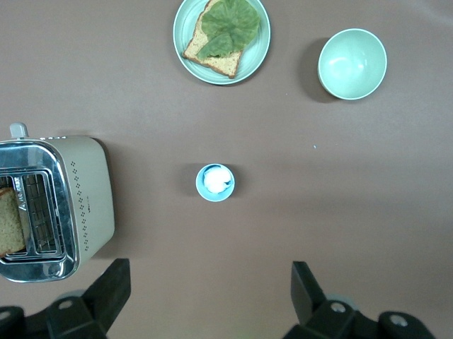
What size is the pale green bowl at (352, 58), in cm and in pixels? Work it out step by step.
True size ≈ 13.5 cm
Opposite edges: (321, 51), (383, 76)
Size in the image = √((383 − 321)² + (76 − 51)²) = 67 px
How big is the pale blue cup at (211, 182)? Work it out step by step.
True size ≈ 8.1 cm
Opposite edges: (195, 182), (234, 182)
Size in the image = 234 − 195 = 39 px
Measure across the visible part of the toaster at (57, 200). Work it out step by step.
True size ≈ 26.1 cm
Opposite edges: (57, 137), (57, 280)
Size in the image = 280 − 137 = 143 px
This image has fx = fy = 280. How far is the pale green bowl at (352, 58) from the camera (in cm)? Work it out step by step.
Depth = focal length × true size ÷ size in the image = 280 × 13.5 ÷ 67 = 56.4 cm
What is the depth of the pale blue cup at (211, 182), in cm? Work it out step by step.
Depth = focal length × true size ÷ size in the image = 280 × 8.1 ÷ 39 = 58.2 cm
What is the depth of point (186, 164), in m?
0.62
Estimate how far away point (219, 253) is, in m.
0.66
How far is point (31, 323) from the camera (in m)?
0.10
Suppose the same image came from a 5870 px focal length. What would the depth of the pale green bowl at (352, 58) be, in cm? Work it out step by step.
Depth = focal length × true size ÷ size in the image = 5870 × 13.5 ÷ 67 = 1182.8 cm
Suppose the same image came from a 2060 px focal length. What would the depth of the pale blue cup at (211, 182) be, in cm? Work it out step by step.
Depth = focal length × true size ÷ size in the image = 2060 × 8.1 ÷ 39 = 427.8 cm
